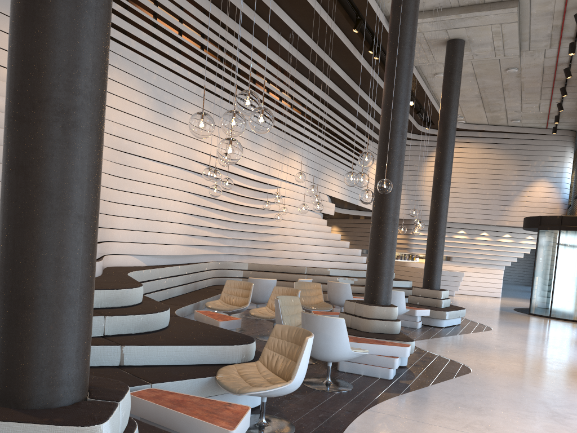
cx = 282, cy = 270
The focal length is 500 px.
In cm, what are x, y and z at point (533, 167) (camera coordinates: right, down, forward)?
(882, -362, 1745)

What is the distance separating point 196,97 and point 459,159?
41.2 ft

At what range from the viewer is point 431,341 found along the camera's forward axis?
27.2ft

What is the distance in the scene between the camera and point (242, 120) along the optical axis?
316 centimetres

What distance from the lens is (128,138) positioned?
7.00 metres

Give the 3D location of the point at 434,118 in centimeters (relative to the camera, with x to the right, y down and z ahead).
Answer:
(501, -502, 1639)

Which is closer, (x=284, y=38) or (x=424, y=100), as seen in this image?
(x=284, y=38)

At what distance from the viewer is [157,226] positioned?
773 cm

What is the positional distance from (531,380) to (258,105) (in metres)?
4.94

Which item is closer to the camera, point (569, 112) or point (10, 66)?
point (10, 66)

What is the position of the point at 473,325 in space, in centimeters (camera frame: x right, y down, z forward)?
(418, 120, 1088)

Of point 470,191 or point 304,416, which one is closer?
point 304,416

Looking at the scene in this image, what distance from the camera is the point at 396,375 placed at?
585 centimetres

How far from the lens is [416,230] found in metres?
9.61

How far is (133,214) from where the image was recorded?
285 inches

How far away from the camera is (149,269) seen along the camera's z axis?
7128 millimetres

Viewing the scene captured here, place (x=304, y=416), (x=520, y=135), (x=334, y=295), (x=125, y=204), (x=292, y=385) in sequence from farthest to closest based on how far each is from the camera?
(x=520, y=135), (x=334, y=295), (x=125, y=204), (x=304, y=416), (x=292, y=385)

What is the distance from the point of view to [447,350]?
765 centimetres

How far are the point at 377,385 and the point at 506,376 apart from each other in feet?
6.64

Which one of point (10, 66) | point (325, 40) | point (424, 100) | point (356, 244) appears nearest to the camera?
point (10, 66)

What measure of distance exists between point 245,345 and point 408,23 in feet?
16.2

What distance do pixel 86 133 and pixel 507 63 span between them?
12.4 metres

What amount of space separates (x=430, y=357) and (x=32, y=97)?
6312 millimetres
